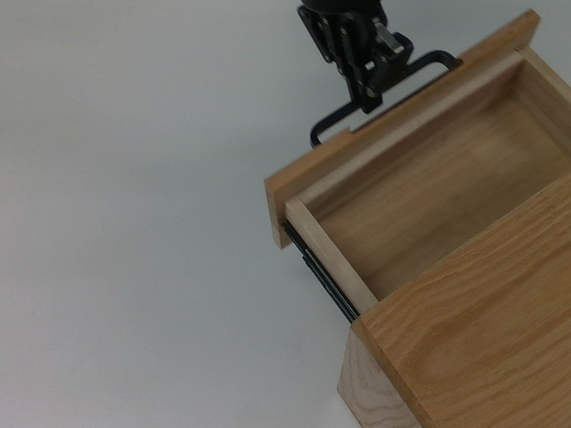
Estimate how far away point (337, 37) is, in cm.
60.6
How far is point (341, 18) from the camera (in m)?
0.58
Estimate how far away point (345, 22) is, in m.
0.58
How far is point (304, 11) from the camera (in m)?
0.63
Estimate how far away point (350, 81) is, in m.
0.64
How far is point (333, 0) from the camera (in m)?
0.54
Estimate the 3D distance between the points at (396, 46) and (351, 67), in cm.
8.4
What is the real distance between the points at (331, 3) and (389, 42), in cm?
5.7
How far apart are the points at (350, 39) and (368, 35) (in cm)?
2.1
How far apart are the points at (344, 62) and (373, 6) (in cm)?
8.5
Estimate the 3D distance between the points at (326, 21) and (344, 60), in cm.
4.7
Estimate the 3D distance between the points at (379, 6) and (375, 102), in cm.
10.9
